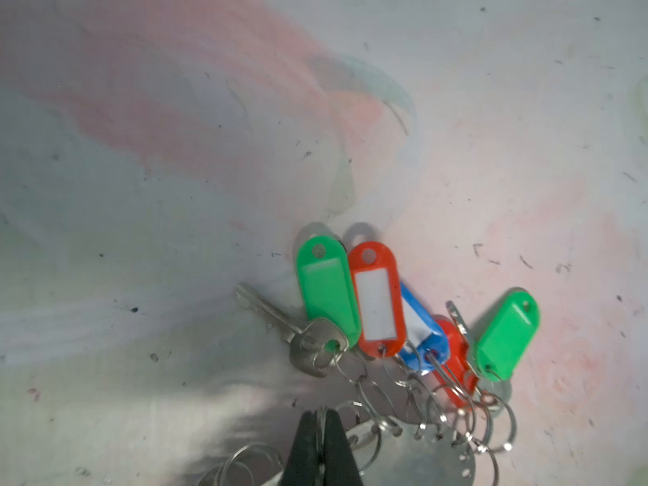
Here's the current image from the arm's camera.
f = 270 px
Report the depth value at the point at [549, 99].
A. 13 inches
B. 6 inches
B
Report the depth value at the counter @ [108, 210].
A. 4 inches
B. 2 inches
A
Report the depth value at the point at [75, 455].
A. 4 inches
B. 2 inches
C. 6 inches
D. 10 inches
A
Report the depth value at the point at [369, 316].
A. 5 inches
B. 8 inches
A
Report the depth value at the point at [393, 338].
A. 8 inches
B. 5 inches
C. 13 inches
B
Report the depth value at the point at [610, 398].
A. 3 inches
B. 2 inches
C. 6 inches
C
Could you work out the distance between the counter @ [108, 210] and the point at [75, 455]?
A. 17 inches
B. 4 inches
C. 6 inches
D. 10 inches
B
